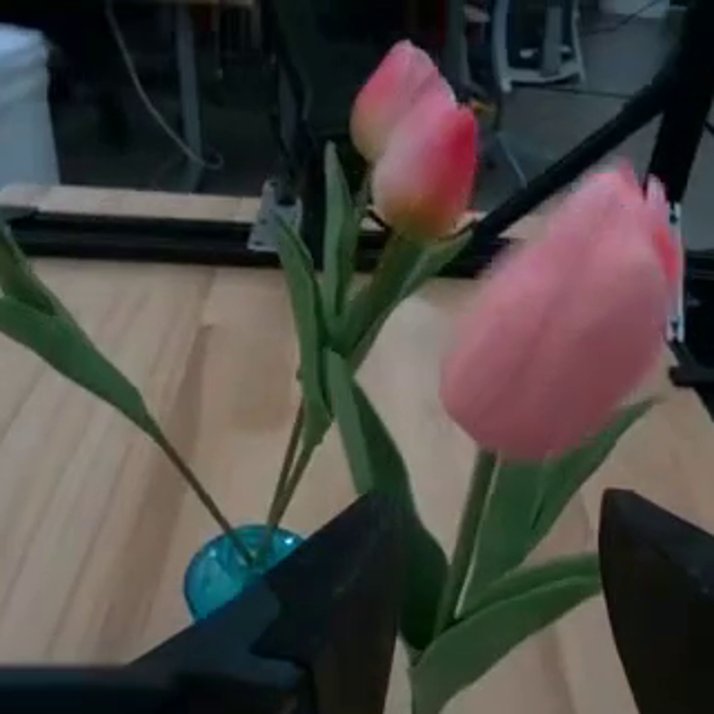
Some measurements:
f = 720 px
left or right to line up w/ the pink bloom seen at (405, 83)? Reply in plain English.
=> The pink bloom seen at (405, 83) is positioned to the gripper's left.
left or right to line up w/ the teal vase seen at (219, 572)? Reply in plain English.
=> The teal vase seen at (219, 572) is positioned to the gripper's left.
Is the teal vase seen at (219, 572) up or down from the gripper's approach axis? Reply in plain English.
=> To aim directly at the teal vase seen at (219, 572), the end effector must shift, in its own frame, down.
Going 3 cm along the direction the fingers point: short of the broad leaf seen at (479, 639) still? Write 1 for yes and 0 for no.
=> 1
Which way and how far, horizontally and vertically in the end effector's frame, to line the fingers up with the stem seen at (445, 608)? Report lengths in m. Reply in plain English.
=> Aligning the claw with the stem seen at (445, 608) in the gripper frame takes 0.010 m left and 0.052 m down.
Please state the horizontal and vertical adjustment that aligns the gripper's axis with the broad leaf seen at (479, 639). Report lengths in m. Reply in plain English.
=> The sideways and vertical offset from the gripper's axis to the broad leaf seen at (479, 639) is 0.001 m left and 0.060 m down.
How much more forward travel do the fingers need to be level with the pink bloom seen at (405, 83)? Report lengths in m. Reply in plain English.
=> Moving straight along its axis, the tool tip reaches the level of the pink bloom seen at (405, 83) after 0.179 m.
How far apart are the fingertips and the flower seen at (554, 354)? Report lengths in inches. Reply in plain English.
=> The flower seen at (554, 354) lies roughly 1.1 in from the fingertips.
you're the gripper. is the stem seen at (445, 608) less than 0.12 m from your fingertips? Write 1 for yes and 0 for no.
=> 1
